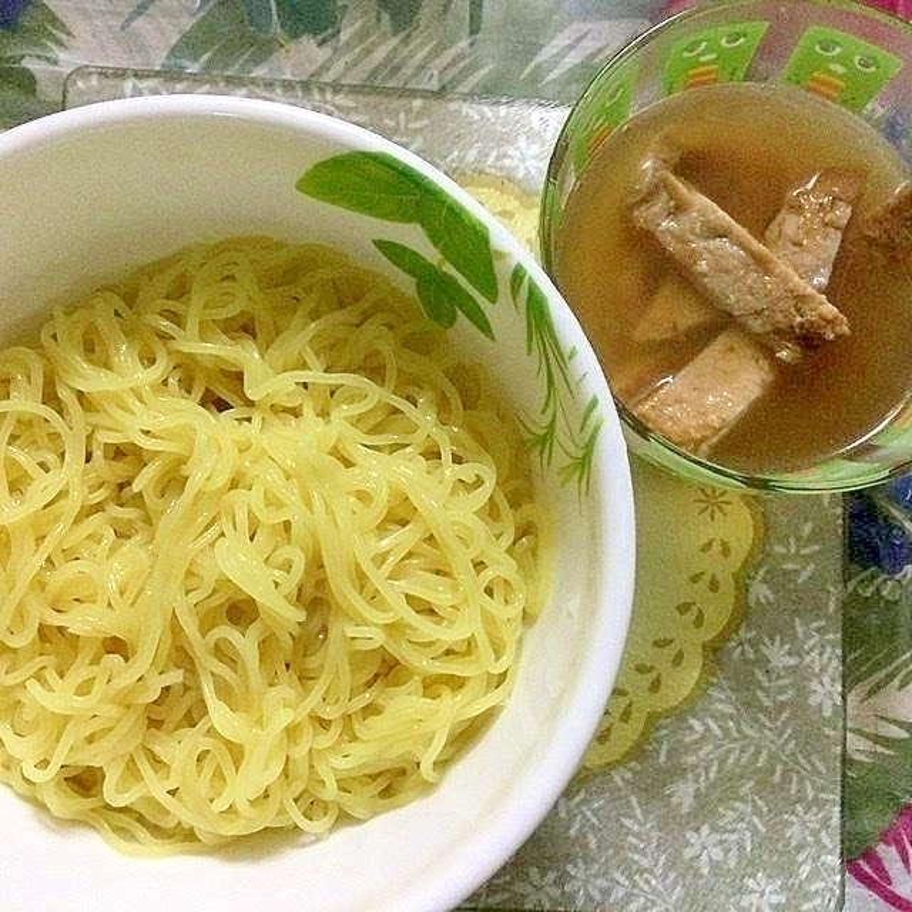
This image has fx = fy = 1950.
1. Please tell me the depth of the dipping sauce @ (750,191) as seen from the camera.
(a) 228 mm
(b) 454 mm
b
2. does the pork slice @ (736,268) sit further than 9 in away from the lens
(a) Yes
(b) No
a
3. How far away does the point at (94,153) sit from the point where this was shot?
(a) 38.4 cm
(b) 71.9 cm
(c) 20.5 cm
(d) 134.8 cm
a
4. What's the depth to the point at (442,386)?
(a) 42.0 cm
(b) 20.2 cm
a
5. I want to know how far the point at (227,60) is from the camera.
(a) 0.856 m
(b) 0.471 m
b
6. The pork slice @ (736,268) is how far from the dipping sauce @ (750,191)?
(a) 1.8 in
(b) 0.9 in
b
